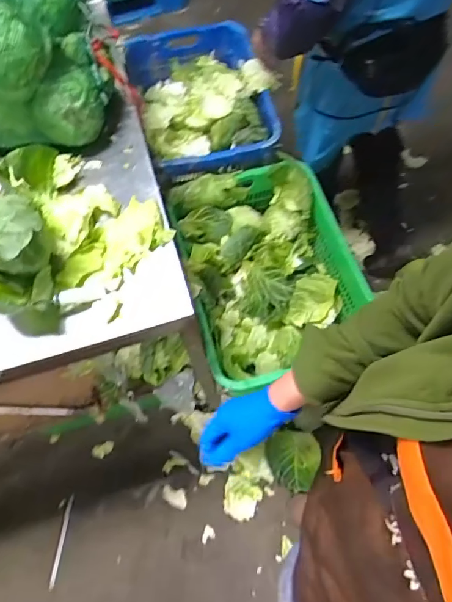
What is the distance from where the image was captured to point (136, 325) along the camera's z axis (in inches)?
30.63

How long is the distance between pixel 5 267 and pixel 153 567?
0.994 m

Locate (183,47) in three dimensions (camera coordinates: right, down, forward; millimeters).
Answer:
(-143, -855, 1474)

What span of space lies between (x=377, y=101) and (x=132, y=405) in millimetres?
985

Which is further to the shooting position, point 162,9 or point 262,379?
point 162,9

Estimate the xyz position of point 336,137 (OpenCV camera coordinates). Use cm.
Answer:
(30.0, -44.7, 119.1)

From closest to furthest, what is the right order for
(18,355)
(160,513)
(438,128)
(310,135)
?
(18,355)
(310,135)
(160,513)
(438,128)

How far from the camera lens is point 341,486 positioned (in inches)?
20.91

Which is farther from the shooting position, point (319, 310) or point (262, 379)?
point (319, 310)

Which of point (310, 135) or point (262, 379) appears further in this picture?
point (310, 135)

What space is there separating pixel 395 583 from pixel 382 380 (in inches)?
8.67

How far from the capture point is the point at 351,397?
44.1 cm

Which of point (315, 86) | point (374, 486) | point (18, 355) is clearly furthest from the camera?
point (315, 86)

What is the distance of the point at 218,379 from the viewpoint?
3.182 feet

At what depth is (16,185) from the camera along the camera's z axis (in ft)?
2.869

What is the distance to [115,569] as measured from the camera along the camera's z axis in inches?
50.51

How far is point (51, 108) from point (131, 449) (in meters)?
1.036

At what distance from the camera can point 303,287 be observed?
1.135 metres

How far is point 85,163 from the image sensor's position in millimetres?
982

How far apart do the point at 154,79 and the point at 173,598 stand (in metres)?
1.704

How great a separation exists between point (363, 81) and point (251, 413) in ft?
2.852

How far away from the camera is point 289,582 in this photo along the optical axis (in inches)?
31.83

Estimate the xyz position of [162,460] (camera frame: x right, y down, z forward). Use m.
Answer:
(-0.211, 0.529, 1.449)
